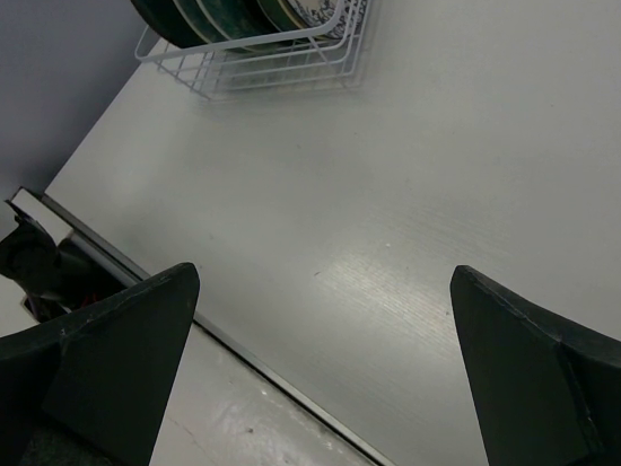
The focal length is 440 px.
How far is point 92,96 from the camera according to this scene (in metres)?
0.821

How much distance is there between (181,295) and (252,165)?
18.39 inches

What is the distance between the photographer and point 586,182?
0.392 metres

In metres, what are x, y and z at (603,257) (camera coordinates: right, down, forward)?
(0.252, 0.022, 0.363)

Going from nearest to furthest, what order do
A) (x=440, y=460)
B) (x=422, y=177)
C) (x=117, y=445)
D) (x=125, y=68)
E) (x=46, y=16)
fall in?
1. (x=117, y=445)
2. (x=440, y=460)
3. (x=422, y=177)
4. (x=46, y=16)
5. (x=125, y=68)

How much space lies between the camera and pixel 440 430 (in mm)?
374

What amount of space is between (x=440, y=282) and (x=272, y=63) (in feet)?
1.374

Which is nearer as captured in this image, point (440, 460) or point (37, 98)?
point (440, 460)

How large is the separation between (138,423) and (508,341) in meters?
0.090

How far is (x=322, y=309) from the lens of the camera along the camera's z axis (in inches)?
18.35

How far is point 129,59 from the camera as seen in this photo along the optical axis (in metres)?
0.841

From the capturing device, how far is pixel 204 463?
1.495 feet

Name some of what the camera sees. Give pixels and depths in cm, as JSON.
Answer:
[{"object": "rack", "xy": [262, 56], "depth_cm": 60.1}]

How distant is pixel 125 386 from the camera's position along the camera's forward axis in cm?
10.5

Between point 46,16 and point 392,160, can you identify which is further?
point 46,16

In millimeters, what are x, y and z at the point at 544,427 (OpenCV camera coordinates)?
(43, 36, 79)

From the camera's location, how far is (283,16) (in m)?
0.501

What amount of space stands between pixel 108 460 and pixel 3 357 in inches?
1.51
